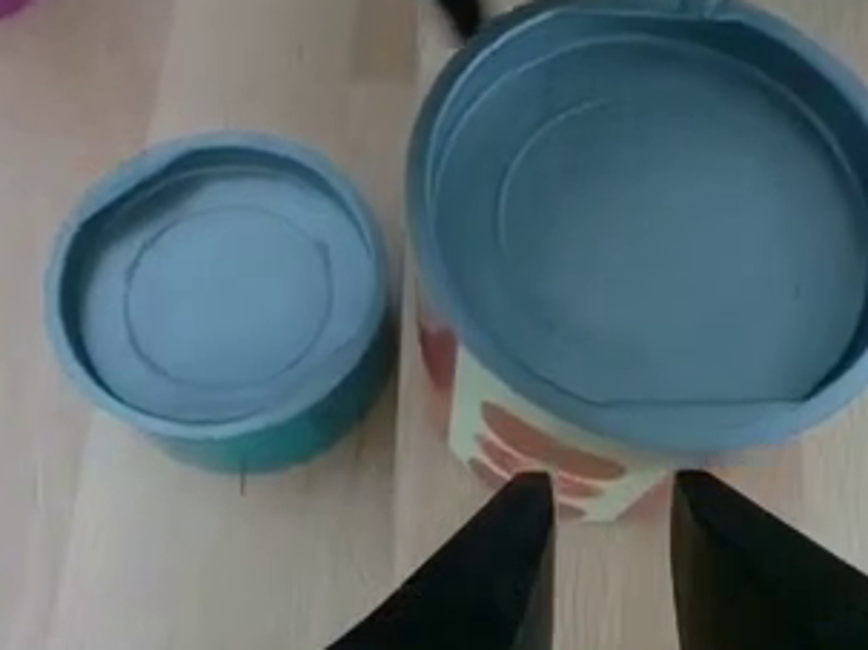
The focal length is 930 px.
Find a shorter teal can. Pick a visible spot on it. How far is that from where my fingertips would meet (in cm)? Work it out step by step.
Where the fingertips would meet: pixel (606, 507), depth: about 11.0 cm
Shorter teal can: pixel (216, 267), depth: about 18.8 cm
Forward = object depth - fingertip depth = 18.8 - 11.0 = 7.8 cm
Right of the fingertips: about -7.2 cm
Down from the fingertips: about -3.5 cm
Total distance = sqrt(forward^2 + right^2 + down^2) = sqrt(7.8^2 + (-7.2)^2 + (-3.5)^2) = 11.2 cm
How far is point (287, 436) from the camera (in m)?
0.18
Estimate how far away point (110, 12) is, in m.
0.24
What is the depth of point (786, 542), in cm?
8.5
